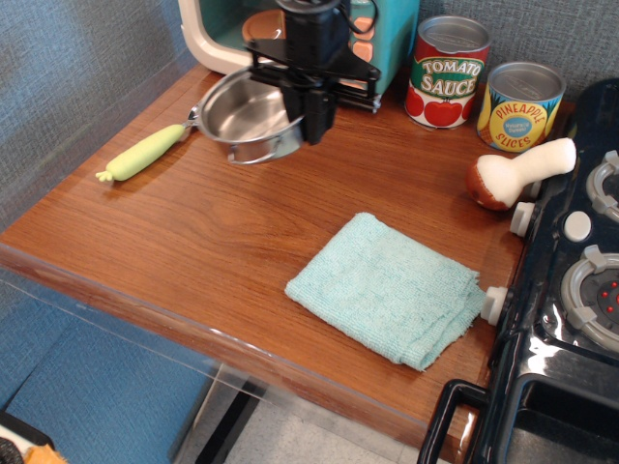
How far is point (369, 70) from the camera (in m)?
0.391
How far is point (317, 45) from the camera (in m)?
0.379
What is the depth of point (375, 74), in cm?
38.7
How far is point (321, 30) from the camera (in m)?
0.372
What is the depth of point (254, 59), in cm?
42.5
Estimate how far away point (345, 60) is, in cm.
40.0
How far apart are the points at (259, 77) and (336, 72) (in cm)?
6.9
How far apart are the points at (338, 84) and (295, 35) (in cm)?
4.9
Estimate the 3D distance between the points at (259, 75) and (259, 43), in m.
0.024
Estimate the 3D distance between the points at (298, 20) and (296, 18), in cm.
0.2
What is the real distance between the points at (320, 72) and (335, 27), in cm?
3.1
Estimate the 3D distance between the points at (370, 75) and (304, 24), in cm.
5.4
